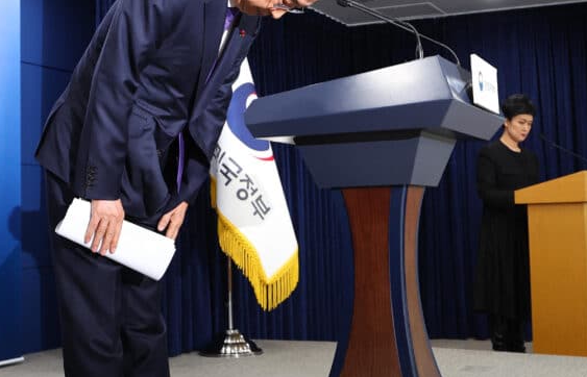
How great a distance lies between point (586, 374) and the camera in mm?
3353

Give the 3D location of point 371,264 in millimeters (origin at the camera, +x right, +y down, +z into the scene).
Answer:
(173, 168, 2018)

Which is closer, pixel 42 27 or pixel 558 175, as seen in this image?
pixel 42 27

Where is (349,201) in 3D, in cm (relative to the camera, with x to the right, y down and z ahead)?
(13, 3, 205)

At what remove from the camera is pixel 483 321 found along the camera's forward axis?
21.2 feet

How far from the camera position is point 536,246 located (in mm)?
4229

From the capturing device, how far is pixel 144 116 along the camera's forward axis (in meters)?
1.70

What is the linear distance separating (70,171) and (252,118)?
0.47 metres

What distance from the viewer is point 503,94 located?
6432 millimetres

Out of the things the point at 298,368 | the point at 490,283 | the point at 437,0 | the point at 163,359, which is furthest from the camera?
the point at 437,0

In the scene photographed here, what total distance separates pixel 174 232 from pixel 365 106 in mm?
476

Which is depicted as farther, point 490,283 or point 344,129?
point 490,283

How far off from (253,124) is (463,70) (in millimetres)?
487

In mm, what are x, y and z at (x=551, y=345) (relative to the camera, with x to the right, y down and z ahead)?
(1179, 719, 4178)

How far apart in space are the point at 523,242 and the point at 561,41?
2.29 meters

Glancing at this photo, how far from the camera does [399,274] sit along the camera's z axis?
78.8 inches

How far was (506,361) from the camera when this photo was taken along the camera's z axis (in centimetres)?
367

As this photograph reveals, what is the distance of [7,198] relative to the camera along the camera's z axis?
4353mm

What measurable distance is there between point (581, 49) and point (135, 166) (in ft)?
17.4

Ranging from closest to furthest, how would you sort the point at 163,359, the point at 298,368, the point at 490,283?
the point at 163,359, the point at 298,368, the point at 490,283

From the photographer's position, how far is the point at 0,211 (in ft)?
14.1

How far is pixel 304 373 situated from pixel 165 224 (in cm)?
204

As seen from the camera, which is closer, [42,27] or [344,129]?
[344,129]
